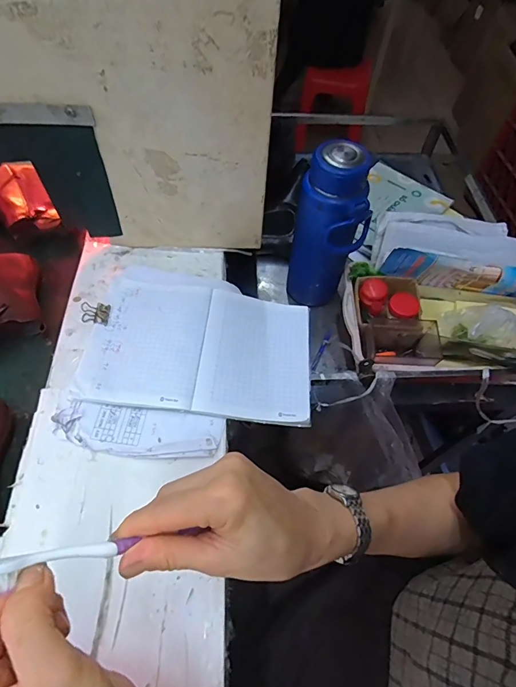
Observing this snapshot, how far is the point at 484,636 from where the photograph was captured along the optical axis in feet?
0.734

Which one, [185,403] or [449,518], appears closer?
[449,518]

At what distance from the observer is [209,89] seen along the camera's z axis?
0.456m

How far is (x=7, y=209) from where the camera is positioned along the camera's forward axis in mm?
662

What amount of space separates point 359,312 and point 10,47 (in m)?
0.556

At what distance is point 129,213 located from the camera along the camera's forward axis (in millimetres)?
602

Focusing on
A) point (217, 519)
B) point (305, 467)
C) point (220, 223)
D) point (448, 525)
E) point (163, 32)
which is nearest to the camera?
point (217, 519)

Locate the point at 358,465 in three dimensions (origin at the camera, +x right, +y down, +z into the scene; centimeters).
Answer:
(20.2, 24.5, 78.9)

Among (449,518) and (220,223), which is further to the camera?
(220,223)

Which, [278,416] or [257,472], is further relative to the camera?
[278,416]

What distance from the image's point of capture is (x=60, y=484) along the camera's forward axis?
0.452m

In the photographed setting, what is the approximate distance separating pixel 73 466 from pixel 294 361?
31.3 cm

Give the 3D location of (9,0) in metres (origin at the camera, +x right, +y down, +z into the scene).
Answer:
(-0.241, -0.333, 0.382)

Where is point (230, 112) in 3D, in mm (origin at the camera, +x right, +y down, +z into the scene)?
(-33, -281, 478)

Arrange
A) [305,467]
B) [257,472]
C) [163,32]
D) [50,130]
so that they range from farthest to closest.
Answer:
[305,467], [50,130], [163,32], [257,472]

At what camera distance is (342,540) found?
280 millimetres

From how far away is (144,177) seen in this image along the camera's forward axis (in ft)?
1.807

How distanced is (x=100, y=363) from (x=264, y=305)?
25.4 centimetres

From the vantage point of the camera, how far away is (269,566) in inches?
9.60

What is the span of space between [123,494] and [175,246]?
15.58 inches

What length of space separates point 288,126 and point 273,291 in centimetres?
41.3

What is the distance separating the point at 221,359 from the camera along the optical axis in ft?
1.800

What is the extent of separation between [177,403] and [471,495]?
335 millimetres
